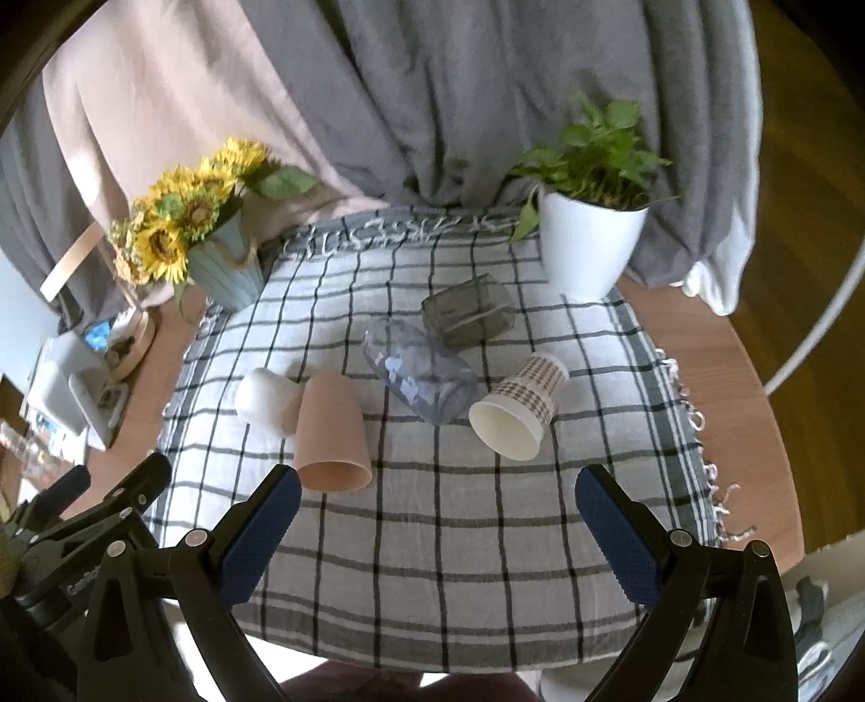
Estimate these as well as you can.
1. Relative to the white plant pot at pixel (x=587, y=242), is the camera's pointing error a rightward one?
(A) no
(B) yes
(A)
2. An arm moving in from the image's right side grabs the first object it reaches horizontally. Which is it, the white cup at pixel (x=268, y=398) or the patterned paper cup at pixel (x=512, y=418)?
(A) the white cup
(B) the patterned paper cup
(B)
3. In a swap of the patterned paper cup at pixel (x=512, y=418) and the white cup at pixel (x=268, y=398), is the patterned paper cup at pixel (x=512, y=418)'s trip across the image toward the left or right?
(A) left
(B) right
(A)
